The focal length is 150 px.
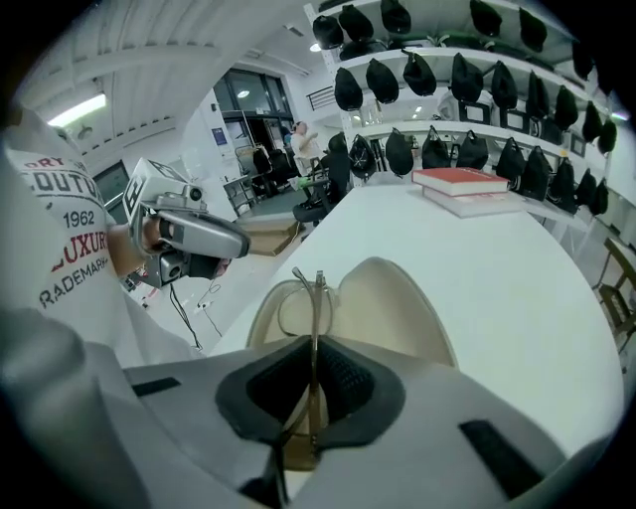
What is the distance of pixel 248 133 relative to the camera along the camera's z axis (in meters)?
3.136

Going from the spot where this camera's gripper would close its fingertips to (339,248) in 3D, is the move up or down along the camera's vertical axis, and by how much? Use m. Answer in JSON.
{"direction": "up", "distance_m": 0.074}

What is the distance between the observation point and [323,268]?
244 millimetres

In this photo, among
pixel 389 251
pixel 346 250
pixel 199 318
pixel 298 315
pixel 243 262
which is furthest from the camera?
pixel 243 262

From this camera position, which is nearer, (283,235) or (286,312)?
(286,312)

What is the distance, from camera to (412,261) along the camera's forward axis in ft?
0.672

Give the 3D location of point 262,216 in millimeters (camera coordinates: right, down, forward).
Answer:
(-956, -726, 2397)

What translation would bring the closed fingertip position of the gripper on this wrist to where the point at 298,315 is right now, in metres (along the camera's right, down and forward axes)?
(-0.016, 0.010, 0.054)

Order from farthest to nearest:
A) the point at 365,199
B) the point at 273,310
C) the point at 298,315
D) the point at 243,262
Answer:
the point at 243,262
the point at 365,199
the point at 273,310
the point at 298,315

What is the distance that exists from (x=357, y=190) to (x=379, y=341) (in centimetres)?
57.3

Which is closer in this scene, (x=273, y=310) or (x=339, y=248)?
(x=273, y=310)

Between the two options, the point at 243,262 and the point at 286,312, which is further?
the point at 243,262

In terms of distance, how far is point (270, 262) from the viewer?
1.742 meters

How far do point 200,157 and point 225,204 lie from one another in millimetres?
1081

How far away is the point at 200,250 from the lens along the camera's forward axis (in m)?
0.129

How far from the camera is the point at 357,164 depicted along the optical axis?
780 mm

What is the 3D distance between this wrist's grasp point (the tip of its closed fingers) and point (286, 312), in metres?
0.075

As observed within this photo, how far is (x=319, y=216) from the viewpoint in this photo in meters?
1.404

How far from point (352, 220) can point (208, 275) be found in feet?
1.042

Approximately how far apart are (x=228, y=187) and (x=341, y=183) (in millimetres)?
2661

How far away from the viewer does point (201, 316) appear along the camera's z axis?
50.27 inches

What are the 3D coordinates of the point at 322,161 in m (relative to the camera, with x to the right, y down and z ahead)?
(0.043, -1.339, 1.844)

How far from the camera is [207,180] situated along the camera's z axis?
2327mm

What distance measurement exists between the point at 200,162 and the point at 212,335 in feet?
10.052

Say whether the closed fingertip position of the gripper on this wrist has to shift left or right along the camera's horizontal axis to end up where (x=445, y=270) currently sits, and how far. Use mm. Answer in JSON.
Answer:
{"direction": "right", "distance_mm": 184}

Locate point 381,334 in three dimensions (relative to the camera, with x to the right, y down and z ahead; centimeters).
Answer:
(6.5, 8.0, 14.3)

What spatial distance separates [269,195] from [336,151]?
2781mm
